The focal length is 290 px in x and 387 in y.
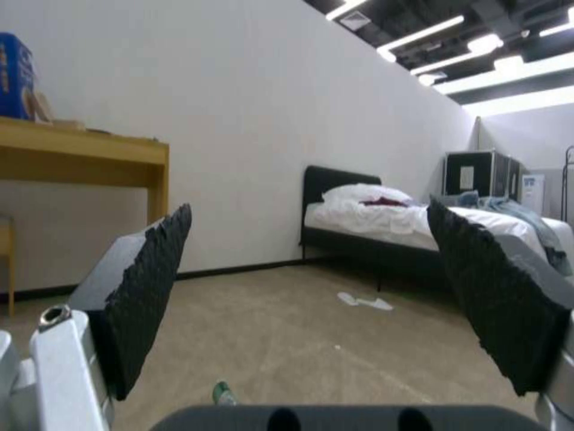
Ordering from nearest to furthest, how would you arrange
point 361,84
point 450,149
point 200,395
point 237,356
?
point 200,395
point 237,356
point 361,84
point 450,149

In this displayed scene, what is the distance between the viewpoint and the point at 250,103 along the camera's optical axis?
273.1 centimetres

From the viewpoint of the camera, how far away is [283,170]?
9.874 ft

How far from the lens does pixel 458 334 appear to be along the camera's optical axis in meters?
1.700

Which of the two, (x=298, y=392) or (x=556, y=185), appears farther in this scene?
(x=556, y=185)

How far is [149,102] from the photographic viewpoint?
85.88 inches

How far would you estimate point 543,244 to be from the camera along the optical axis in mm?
1731

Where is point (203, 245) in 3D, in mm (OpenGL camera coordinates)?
(-716, -188, -2479)

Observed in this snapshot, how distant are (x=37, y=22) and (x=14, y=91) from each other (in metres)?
0.581

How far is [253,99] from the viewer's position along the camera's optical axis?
2.749 meters

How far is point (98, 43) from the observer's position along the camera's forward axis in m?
1.965

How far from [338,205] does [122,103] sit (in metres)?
1.929

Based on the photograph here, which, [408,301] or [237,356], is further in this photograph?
[408,301]

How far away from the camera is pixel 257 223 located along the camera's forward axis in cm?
281.7

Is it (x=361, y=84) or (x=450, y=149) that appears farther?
(x=450, y=149)

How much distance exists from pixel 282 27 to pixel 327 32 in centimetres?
67.8

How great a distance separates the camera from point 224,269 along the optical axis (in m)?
2.602

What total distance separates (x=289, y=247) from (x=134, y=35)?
193.4cm

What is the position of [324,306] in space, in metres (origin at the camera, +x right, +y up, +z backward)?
(0.253, -0.472, -2.017)

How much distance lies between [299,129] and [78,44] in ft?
6.382

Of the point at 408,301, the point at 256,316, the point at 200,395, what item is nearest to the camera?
the point at 200,395

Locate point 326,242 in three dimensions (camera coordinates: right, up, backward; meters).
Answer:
(0.392, -0.199, -2.937)

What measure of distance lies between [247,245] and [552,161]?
5.465 meters
